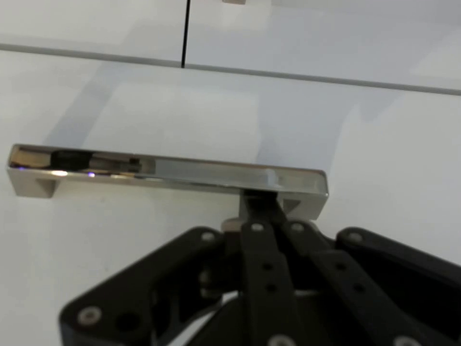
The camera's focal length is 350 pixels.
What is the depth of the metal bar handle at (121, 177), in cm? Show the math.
Actual size ≈ 14.1 cm
Edge pixels: (7, 169), (328, 194)
Size in pixels = √((328 − 7)² + (194 − 169)²) = 322 px
Depth = focal length × actual size / size in pixels = 350 × 14.1 / 322 = 15.3 cm
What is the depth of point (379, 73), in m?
0.23
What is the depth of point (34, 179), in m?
0.16
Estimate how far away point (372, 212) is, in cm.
18.9
